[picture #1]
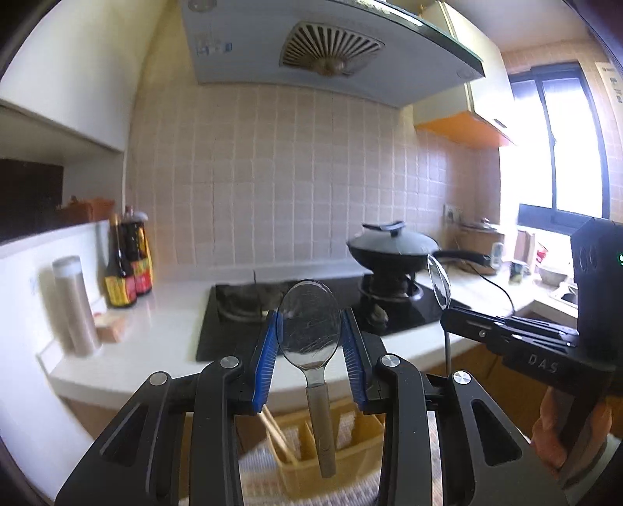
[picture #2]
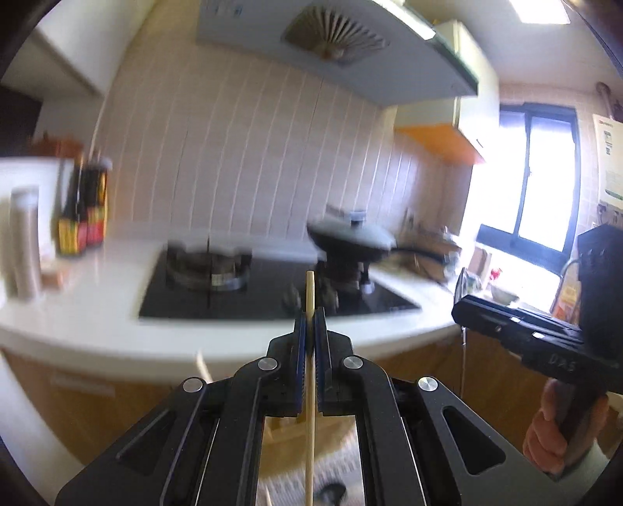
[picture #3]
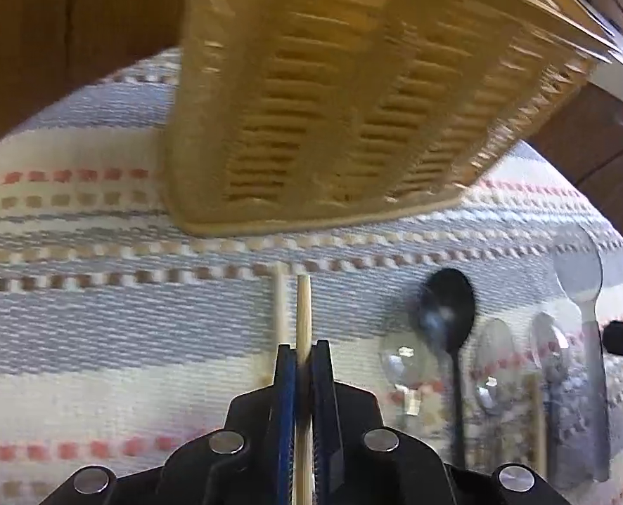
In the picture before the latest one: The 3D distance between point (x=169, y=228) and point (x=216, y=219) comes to 0.176m.
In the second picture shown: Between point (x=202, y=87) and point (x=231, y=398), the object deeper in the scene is point (x=202, y=87).
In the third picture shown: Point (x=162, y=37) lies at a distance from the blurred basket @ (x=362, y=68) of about 0.207m.
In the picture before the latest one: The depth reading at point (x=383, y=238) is 0.679m.
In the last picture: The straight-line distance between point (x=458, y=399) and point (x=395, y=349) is 0.043m.
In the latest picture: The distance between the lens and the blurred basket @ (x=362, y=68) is 0.127m.
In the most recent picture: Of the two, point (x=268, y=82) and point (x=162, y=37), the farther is point (x=162, y=37).
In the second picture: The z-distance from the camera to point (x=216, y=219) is 0.804m.
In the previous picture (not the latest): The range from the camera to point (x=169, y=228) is 0.730m.
